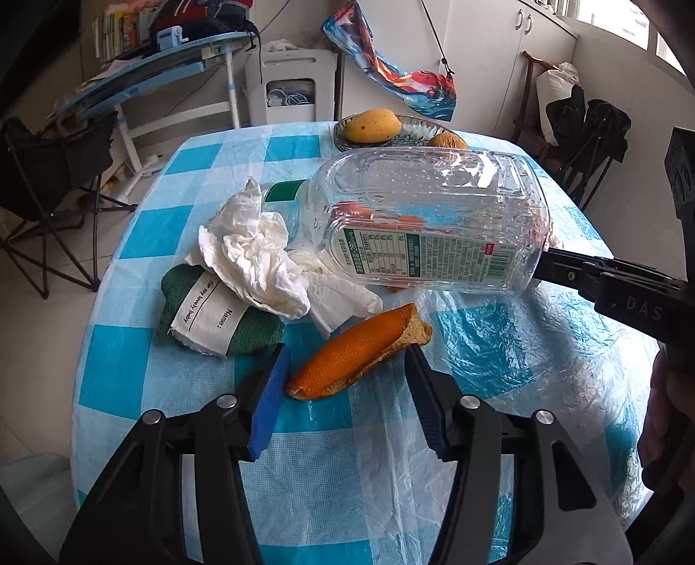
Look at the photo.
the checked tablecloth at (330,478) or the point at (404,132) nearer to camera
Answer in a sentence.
Of the checked tablecloth at (330,478) and the point at (404,132), nearest the camera position is the checked tablecloth at (330,478).
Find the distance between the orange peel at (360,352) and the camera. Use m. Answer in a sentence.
Measured from the camera, the orange peel at (360,352) is 0.113 m away.
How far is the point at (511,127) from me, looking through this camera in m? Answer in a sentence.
The distance between the lens and the point at (511,127) is 1.025 m.
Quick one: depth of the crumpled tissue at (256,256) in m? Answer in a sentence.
The distance from the camera to the crumpled tissue at (256,256) is 0.107 m.
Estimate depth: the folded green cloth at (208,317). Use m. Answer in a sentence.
Looking through the camera, the folded green cloth at (208,317) is about 0.110 m away.
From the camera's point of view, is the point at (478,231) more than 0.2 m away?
no
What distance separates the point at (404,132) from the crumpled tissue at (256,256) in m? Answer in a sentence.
A straight line from the point at (404,132) to the crumpled tissue at (256,256) would be 0.253 m long.
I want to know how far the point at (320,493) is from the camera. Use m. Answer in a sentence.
The camera is separated from the point at (320,493) by 0.088 m.
